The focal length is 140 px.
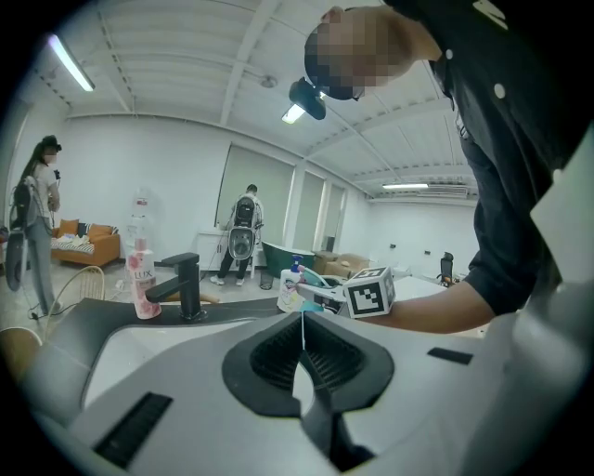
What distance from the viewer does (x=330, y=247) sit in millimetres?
4146

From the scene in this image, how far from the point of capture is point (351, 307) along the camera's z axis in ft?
0.612

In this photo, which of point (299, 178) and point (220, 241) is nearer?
point (220, 241)

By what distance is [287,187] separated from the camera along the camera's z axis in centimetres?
317.6

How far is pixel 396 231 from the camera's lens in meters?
3.920

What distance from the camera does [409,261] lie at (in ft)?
11.447

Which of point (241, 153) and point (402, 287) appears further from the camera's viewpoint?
point (241, 153)

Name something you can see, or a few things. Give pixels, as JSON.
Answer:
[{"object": "pink bottle", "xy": [141, 279]}, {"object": "faucet", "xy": [180, 283]}]

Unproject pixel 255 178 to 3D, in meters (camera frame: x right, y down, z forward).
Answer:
(-0.893, -1.263, 2.750)

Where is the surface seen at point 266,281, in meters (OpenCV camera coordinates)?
(-0.570, 0.790, 2.457)

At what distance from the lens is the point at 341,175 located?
3.513m

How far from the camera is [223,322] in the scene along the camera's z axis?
0.350 m

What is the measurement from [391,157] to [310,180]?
1.938m

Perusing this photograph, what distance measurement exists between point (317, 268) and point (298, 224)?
116.0cm

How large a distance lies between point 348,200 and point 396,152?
2.070 m

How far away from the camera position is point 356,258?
105.30 inches

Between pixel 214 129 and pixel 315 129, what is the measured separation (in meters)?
1.906

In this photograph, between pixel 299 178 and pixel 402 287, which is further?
pixel 299 178
